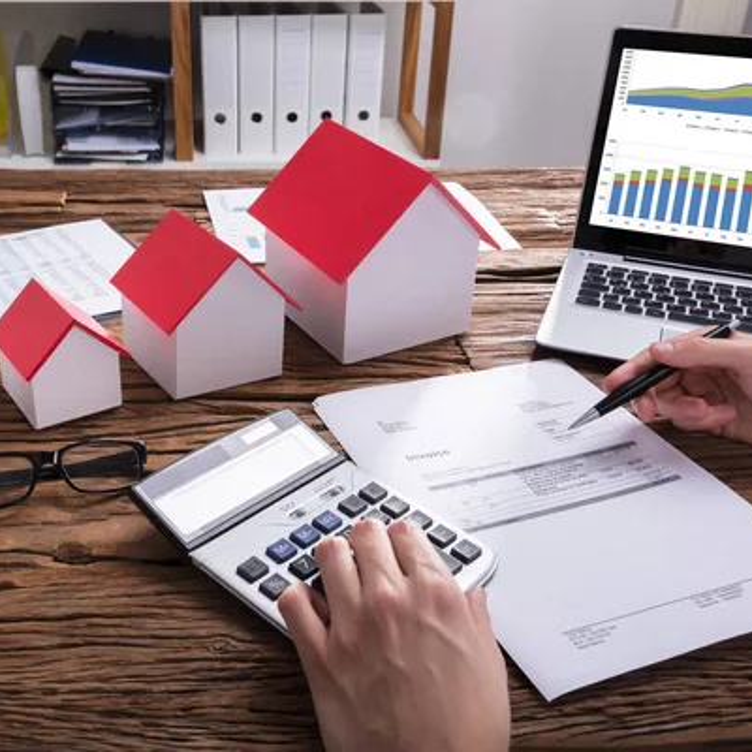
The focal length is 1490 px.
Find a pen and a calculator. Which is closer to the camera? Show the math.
Pen: at (642, 382), depth ≈ 89.3 cm
Calculator: at (284, 512), depth ≈ 80.2 cm
Depths: 80.2 < 89.3
Closer: calculator
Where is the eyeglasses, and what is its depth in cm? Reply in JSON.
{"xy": [40, 467], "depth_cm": 84.1}
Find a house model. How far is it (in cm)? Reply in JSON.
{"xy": [369, 247], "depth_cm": 92.7}
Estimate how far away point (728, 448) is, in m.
0.886
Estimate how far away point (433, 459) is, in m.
0.861
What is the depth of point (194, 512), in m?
0.801
